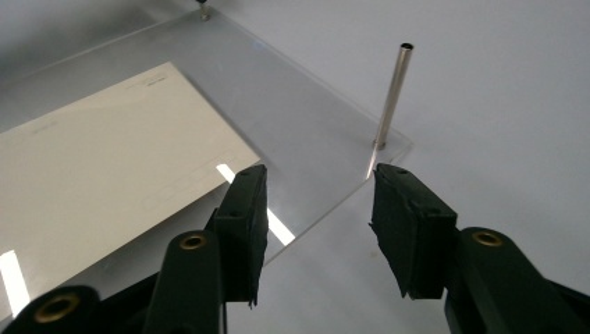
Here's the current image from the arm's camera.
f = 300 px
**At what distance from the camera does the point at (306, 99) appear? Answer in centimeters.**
Roughly 23.0cm

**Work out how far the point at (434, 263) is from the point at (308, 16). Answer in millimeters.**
Roughly 261mm

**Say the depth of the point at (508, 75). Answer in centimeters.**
Roughly 21.2cm

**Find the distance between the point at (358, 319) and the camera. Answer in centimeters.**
Roughly 15.6cm

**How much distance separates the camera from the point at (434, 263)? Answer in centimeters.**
Roughly 7.4cm

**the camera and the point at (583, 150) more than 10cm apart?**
Yes

